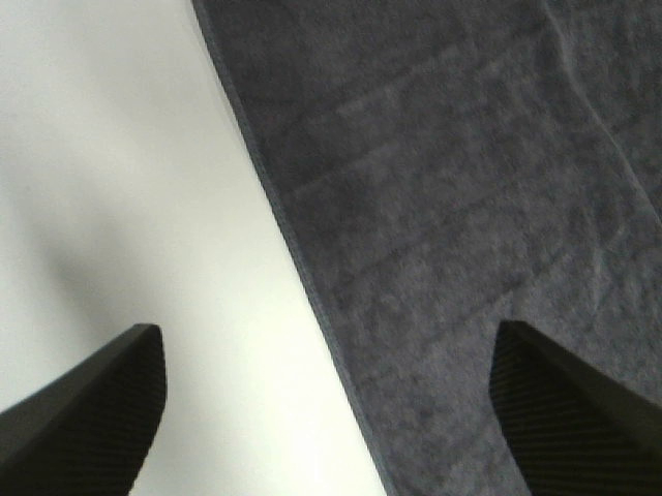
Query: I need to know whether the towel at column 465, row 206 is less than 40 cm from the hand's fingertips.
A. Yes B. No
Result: A. Yes
